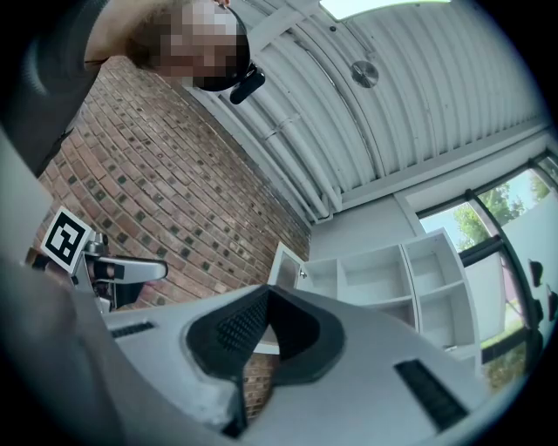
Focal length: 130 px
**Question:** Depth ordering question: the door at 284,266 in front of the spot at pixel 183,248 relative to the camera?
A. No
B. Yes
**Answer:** A.

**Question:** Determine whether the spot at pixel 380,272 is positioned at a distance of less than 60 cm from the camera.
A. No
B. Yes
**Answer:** A.

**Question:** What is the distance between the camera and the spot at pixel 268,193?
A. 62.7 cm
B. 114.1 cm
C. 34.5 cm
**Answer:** B.

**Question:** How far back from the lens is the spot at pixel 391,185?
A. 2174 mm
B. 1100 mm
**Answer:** B.

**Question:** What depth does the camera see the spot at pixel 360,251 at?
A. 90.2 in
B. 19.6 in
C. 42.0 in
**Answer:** C.

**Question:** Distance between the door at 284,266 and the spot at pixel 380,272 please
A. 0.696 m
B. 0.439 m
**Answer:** A.

